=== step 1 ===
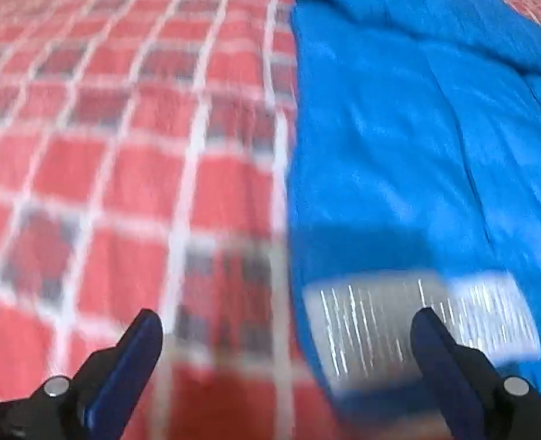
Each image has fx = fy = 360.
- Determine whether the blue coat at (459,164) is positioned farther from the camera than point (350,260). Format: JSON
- {"result": true}
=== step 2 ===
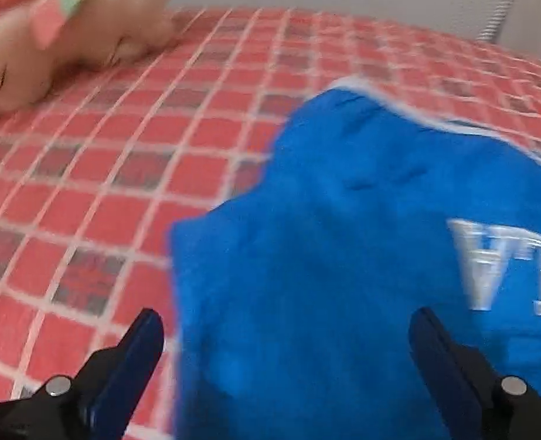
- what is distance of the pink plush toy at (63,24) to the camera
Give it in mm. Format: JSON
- {"result_mm": 288}
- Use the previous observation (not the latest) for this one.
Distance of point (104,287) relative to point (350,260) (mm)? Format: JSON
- {"result_mm": 105}
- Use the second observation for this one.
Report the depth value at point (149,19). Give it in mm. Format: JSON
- {"result_mm": 377}
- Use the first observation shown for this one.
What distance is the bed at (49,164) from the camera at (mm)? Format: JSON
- {"result_mm": 175}
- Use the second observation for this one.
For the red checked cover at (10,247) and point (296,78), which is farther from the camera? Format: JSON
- {"result": "point (296,78)"}
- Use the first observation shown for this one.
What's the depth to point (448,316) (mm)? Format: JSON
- {"result_mm": 126}
